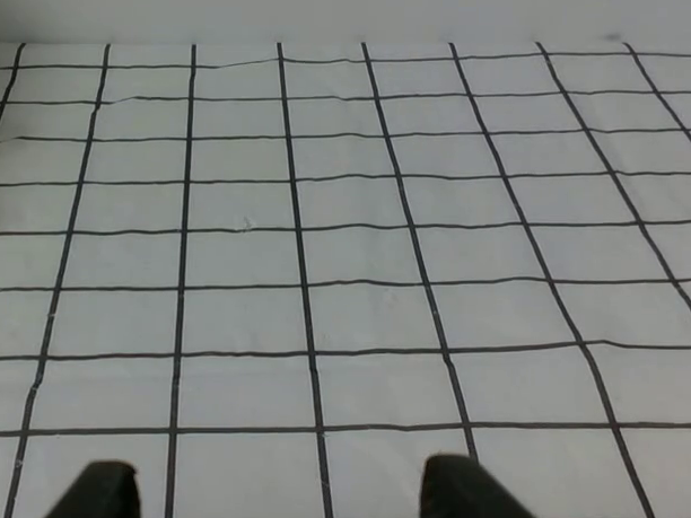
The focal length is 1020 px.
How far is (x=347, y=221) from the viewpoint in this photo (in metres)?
0.448

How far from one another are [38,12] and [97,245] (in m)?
0.215

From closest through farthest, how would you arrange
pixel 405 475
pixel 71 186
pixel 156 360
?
pixel 405 475
pixel 156 360
pixel 71 186

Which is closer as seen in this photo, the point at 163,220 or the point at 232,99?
the point at 163,220

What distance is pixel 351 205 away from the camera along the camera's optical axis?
0.458m

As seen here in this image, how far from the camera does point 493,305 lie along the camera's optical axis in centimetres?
40.6

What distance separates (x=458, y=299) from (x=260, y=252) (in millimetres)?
84

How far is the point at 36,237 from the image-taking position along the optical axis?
1.396ft

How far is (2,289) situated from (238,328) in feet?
0.318

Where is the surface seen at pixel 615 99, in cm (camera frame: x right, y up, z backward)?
(14.0, 8.3, -55.4)

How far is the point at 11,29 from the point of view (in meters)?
0.579

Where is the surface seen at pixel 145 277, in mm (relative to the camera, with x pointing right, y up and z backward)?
(-81, -7, -407)

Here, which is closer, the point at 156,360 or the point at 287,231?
the point at 156,360

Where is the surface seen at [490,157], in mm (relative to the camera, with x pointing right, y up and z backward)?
(69, 49, -500)

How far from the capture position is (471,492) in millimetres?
106

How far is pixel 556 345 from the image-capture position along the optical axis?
1.272ft

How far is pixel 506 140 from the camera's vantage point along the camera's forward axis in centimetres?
51.5

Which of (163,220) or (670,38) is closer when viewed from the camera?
(163,220)

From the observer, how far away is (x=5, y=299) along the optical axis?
15.37 inches

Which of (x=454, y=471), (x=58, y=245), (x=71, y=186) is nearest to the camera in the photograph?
(x=454, y=471)

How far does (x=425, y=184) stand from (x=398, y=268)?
0.068 meters

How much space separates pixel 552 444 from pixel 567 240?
123mm

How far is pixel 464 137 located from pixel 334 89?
0.079m
